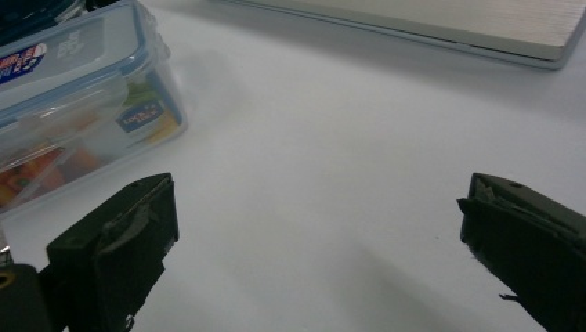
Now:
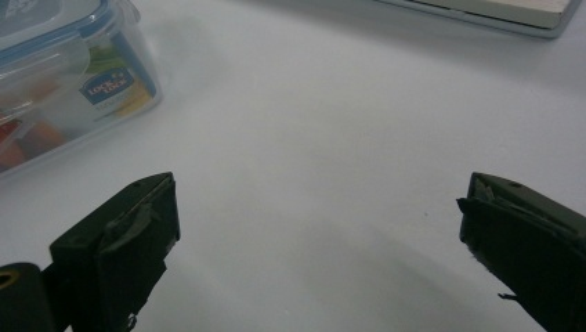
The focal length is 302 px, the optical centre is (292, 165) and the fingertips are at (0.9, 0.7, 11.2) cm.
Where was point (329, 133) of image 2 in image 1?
[342, 156]
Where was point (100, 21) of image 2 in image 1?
[138, 61]
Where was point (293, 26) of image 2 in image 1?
[310, 59]
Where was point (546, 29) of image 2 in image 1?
[550, 61]
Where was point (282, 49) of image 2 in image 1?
[300, 79]
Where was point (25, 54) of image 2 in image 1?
[74, 91]
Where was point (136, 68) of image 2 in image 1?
[166, 100]
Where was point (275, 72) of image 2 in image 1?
[293, 101]
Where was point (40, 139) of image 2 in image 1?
[79, 164]
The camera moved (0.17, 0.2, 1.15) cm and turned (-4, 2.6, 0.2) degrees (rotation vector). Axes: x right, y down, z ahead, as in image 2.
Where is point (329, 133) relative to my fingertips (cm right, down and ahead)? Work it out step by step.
In image 1: (342, 156)
Lens distortion: small
Corrected for the turn = (342, 156) rotated by (4, -2.6, -0.2) degrees = (328, 135)
Parallax in y = 135 - 133 = 2 px, too small to triangulate
Estimated depth: about 17.3 cm
Right of the camera = (x - centre x) * depth / focal length = (329 - 292) * 17.3 / 302 = 2.1 cm
Down from the camera = (y - centre y) * depth / focal length = (133 - 165) * 17.3 / 302 = -1.8 cm
Offset = (right, down, depth) - fingertips = (2.1, -1.8, 17.3) - (0.9, 0.7, 11.2) = (1.2, -2.5, 6.1) cm
Is that point where the fingertips would close? no
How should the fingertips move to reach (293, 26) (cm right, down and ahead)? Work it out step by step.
In image 1: (310, 59)
Lens distortion: small
Corrected for the turn = (310, 59) rotated by (4, -2.6, -0.2) degrees = (296, 35)
Parallax in y = 35 - 26 = 9 px, too small to triangulate
Estimated depth: about 24.1 cm
Right of the camera = (x - centre x) * depth / focal length = (293 - 292) * 24.1 / 302 = 0.1 cm
Down from the camera = (y - centre y) * depth / focal length = (26 - 165) * 24.1 / 302 = -11.1 cm
Offset = (right, down, depth) - fingertips = (0.1, -11.1, 24.1) - (0.9, 0.7, 11.2) = (-0.8, -11.8, 12.9) cm
Is that point where the fingertips would close? no
